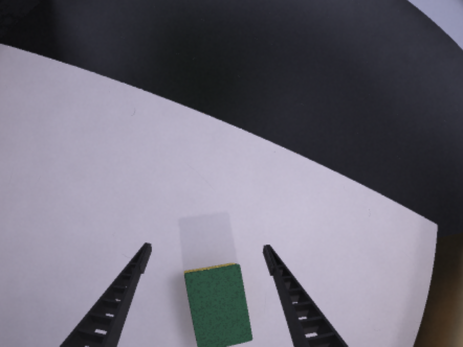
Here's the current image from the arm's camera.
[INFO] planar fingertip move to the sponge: right: 1.1 cm and down: 10.6 cm
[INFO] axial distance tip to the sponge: 4.5 cm
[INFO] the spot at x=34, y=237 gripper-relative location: left: 22.3 cm, down: 6.4 cm and forward: 8.1 cm
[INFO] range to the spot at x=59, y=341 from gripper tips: 25.4 cm
